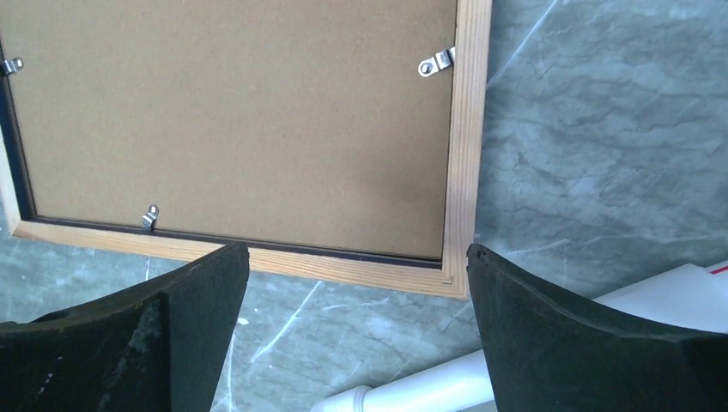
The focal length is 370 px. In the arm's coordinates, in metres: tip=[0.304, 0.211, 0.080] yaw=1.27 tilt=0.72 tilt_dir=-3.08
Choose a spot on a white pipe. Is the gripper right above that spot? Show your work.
White pipe: at (678, 298)
Spot straight below the gripper: (392, 217)
Error right in the image ≈ 0.132 m
Error up in the image ≈ -0.025 m
Image right, in the arm's axes = (cos(yaw), sin(yaw)) = (cos(1.27), sin(1.27)) = (0.296, 0.955)
Image up, in the arm's axes = (-sin(yaw), cos(yaw)) = (-0.955, 0.296)
Move = error right · image right + error up · image up = 0.132 · (0.296, 0.955) + (-0.025) · (-0.955, 0.296) = (0.063, 0.119) m
New position = tip + move = (0.304, 0.211) + (0.063, 0.119) = (0.367, 0.330) m
Length of the move = √(0.063² + 0.119²) = 0.135 m
Lined up (within 0.02 m)? 0.135 ≥ 0.02, so no
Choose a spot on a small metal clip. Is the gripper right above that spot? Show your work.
Small metal clip: at (150, 218)
Spot straight below the gripper: (392, 217)
Error right in the image ≈ -0.167 m
Error up in the image ≈ -0.012 m
Image right, in the arm's axes = (cos(yaw), sin(yaw)) = (cos(1.27), sin(1.27)) = (0.296, 0.955)
Image up, in the arm's axes = (-sin(yaw), cos(yaw)) = (-0.955, 0.296)
Move = error right · image right + error up · image up = -0.167 · (0.296, 0.955) + (-0.012) · (-0.955, 0.296) = (-0.038, -0.163) m
New position = tip + move = (0.304, 0.211) + (-0.038, -0.163) = (0.266, 0.048) m
Length of the move = √((-0.038)² + (-0.163)²) = 0.167 m
Lined up (within 0.02 m)? 0.167 ≥ 0.02, so no
